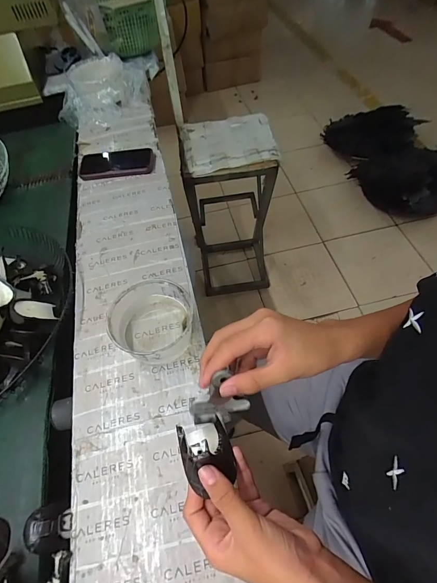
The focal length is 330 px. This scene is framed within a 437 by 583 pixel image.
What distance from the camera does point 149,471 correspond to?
0.393 metres

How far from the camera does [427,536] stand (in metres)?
0.237

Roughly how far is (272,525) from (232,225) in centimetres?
169.1

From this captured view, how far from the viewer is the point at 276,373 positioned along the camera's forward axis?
30.8 cm

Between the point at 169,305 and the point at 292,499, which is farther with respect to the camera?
the point at 292,499

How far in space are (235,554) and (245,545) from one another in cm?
1.3

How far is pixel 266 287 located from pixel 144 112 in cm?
88.6

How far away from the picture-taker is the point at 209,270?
1.542 meters

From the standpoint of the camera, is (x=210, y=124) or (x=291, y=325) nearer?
(x=291, y=325)

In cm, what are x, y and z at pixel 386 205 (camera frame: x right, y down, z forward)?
(83.9, -43.1, 164.4)

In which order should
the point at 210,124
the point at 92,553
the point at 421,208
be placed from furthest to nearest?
the point at 421,208 → the point at 210,124 → the point at 92,553

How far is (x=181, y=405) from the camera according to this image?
0.434 metres

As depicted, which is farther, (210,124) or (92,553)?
(210,124)

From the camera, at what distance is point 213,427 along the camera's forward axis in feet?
1.095

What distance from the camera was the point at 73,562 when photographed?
0.352 metres

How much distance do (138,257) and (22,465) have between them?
1.146 feet

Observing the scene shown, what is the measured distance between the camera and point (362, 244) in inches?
64.25

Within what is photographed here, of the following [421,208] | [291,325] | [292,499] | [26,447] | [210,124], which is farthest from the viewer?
[421,208]

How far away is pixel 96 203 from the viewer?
0.673 metres

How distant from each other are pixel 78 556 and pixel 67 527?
0.033m

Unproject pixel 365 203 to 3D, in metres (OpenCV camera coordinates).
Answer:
(0.790, -0.469, 1.766)

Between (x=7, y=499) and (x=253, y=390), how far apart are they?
1.176 ft

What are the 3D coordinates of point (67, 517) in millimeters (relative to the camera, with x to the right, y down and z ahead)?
(-174, 261, 373)
